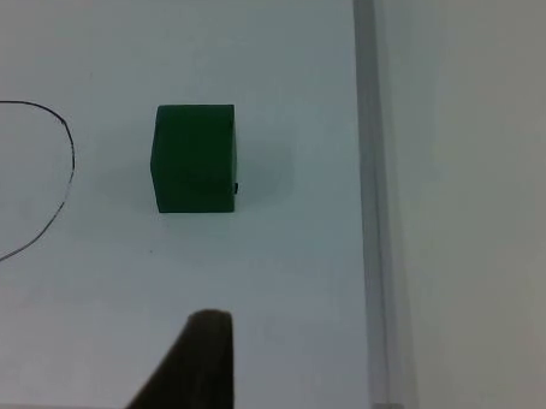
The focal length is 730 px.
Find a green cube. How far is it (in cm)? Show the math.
Position in the image: (195, 140)
Endpoints: (193, 105), (193, 212)
Apparent size = 212 - 105 = 107 px
Real size ~ 6.8 cm
Distance = focal length * real size / apparent size = 730 * 6.8 / 107 = 46.4 cm
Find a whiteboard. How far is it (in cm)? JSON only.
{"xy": [69, 322], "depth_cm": 42.5}
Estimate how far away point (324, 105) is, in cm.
53.4
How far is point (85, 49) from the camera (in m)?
0.585
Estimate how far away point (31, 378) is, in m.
0.404
